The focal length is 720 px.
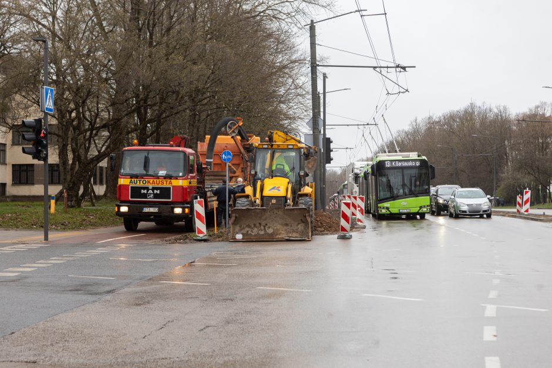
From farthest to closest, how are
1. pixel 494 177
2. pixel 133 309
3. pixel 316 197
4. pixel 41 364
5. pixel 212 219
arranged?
1. pixel 494 177
2. pixel 316 197
3. pixel 212 219
4. pixel 133 309
5. pixel 41 364

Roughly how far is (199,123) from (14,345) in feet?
103

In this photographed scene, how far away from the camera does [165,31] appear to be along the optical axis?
31.2 m

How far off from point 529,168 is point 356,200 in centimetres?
5074

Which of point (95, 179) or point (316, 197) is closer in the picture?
point (316, 197)

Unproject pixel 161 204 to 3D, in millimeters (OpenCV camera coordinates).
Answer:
(-3868, 696, 24500)

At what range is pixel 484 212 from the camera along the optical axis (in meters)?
34.5

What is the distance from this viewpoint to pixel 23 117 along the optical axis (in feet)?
107

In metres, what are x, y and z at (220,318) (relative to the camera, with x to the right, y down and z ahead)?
(-0.63, 1.52, 8.16)

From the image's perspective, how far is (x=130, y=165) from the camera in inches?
969

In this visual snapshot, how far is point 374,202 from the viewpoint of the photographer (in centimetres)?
3584

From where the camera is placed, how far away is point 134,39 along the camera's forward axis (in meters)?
28.7

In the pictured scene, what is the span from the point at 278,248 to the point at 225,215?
711cm

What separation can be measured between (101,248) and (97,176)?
55898mm

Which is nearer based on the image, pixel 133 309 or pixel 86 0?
pixel 133 309

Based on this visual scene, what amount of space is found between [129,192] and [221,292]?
49.1 feet

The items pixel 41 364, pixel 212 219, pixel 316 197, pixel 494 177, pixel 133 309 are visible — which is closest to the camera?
pixel 41 364

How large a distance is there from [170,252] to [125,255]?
118 cm

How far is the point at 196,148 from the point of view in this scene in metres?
36.4

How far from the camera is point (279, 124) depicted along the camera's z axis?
124 feet

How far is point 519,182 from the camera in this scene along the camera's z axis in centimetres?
7475

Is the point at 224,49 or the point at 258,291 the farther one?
the point at 224,49

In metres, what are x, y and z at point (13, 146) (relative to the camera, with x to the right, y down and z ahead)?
(-23.85, -3.42, 65.81)
